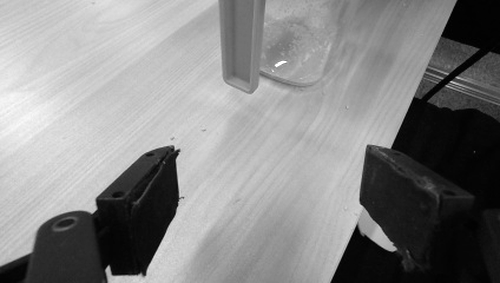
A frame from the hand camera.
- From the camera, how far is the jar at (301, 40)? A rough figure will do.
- About 0.20 m
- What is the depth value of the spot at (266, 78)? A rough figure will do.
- About 0.19 m
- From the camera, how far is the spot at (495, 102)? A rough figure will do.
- About 1.04 m
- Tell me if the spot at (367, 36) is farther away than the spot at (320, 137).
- Yes
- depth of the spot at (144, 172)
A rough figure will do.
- About 0.08 m
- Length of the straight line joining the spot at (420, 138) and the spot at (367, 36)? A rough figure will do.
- About 0.13 m
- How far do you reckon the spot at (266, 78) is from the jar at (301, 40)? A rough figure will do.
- About 0.05 m
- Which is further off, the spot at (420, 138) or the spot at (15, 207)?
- The spot at (420, 138)
